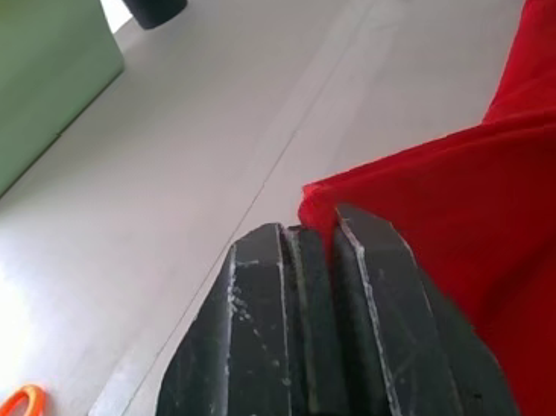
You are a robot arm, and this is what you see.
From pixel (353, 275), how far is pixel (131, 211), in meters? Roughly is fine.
0.29 m.
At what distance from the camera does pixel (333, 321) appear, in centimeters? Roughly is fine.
7 cm.
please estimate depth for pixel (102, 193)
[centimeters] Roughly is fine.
39 cm.
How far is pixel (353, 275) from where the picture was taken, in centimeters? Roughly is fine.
7 cm.
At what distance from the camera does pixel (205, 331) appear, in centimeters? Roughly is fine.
7 cm.
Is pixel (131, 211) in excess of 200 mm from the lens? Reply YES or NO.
YES.
